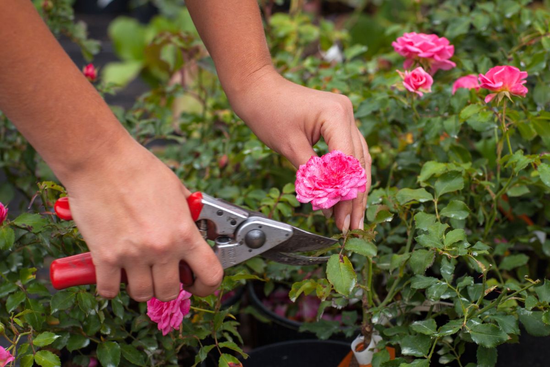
Q1. Tell me the distance from the viewpoint to the pink rose bloom being cut near (330, 180). I need it in millimetres.
A1. About 629 millimetres from the camera.

Q2. what depth is the pruning shears at
I need it in millimetres.
A2. About 658 millimetres.

Q3. Is the surface at (2, 90) less than 820 millimetres from the camera? Reply YES or NO.
A3. YES

Q4. How far away does the surface at (108, 152) sit from the point where this was shot, in millimetres?
A4. Its depth is about 564 millimetres.

Q5. Ranking the surface at (277, 106) and the surface at (59, 141) by distance from the camera, which comes out farther?
A5. I think the surface at (277, 106).

Q6. Estimate the real-world distance between the pruning shears near (228, 240) and the pink rose bloom being cut near (330, 180). I need it in millimetres.
A6. 91 millimetres

Q7. Measure the surface at (2, 90) to the surface at (108, 152), straight line. I need it in millimetres.
A7. ~74 millimetres

